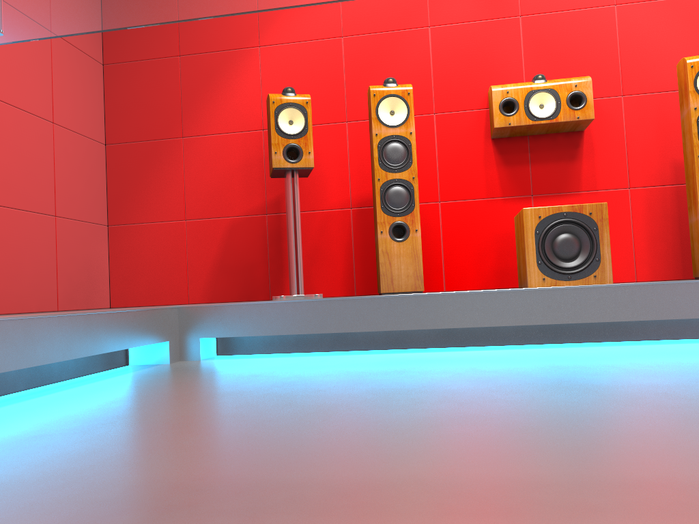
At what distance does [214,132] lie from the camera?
142 inches

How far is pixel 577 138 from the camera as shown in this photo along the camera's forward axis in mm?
3272

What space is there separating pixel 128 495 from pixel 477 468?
50 centimetres

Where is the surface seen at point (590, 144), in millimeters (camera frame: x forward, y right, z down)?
(3258, 1295, -630)

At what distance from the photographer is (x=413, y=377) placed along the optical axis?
186 centimetres

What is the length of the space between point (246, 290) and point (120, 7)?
10.3ft

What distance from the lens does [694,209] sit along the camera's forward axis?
2763mm

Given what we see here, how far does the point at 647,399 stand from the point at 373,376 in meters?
0.82

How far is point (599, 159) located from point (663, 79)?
21.0 inches

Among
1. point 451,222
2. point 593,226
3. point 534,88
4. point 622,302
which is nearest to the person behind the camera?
point 622,302

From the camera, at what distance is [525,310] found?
8.24ft

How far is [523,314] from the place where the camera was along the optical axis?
2513mm

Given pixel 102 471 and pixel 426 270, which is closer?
pixel 102 471

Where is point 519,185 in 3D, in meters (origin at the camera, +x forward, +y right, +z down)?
(3.31, 0.93, -0.42)

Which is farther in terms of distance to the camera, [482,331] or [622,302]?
[482,331]

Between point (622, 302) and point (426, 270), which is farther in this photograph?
point (426, 270)

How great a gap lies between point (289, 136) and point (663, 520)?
2532 millimetres

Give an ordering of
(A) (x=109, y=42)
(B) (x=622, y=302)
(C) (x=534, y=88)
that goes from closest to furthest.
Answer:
1. (B) (x=622, y=302)
2. (C) (x=534, y=88)
3. (A) (x=109, y=42)

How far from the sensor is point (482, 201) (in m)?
3.34

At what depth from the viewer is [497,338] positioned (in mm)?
2719

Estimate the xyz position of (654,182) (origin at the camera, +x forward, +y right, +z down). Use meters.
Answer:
(3.20, 1.61, -0.42)

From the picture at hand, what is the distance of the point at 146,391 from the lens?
1.84 m

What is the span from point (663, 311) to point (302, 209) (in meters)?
1.93
